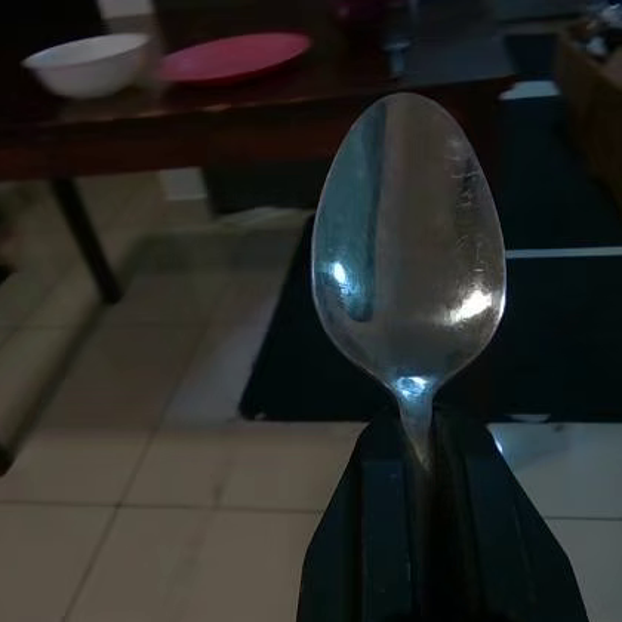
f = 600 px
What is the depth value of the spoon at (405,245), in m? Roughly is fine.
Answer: 0.12 m
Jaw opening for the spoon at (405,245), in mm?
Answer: 37 mm
